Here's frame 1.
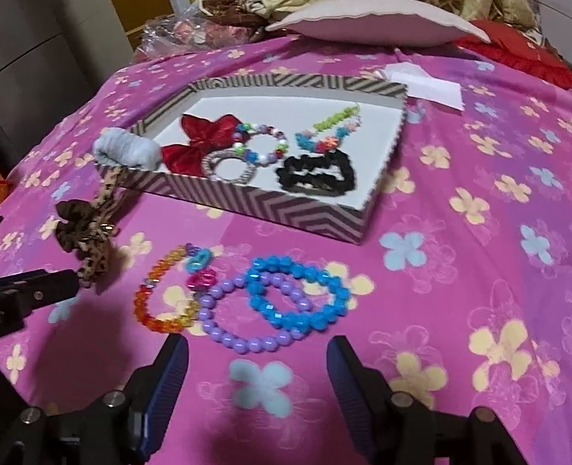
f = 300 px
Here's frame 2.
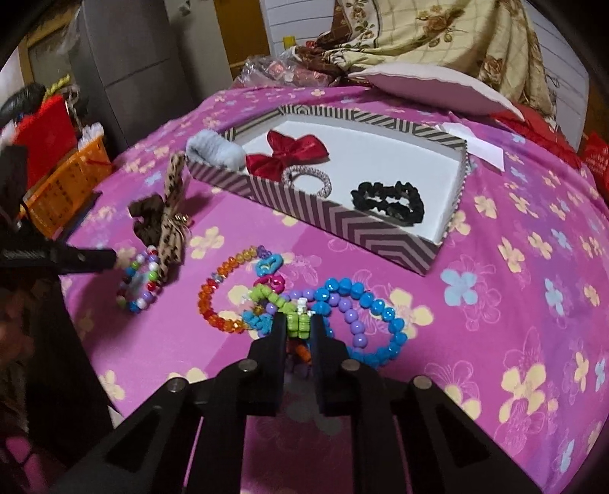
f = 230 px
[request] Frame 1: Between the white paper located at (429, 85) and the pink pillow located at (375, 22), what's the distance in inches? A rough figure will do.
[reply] 9
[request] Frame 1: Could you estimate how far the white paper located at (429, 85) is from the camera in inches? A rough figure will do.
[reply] 14
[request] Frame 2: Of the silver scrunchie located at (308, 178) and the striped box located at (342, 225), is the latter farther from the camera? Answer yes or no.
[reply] No
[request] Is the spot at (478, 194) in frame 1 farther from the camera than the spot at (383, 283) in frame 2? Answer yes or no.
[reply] Yes
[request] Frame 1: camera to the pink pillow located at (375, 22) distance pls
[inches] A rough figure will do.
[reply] 18
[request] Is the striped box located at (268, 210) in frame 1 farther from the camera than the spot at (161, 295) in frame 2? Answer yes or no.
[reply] Yes
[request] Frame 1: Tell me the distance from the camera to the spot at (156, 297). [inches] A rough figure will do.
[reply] 8
